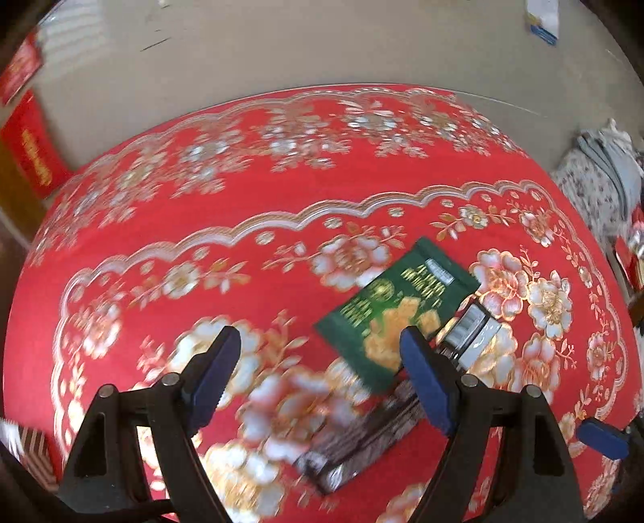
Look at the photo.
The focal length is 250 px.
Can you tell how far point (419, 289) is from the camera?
About 13.5 centimeters from the camera.
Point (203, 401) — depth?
6.8 centimeters or so.
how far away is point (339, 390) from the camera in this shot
Maybe 11.7 centimeters.
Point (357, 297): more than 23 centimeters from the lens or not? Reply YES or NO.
NO
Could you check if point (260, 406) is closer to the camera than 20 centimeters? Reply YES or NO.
YES
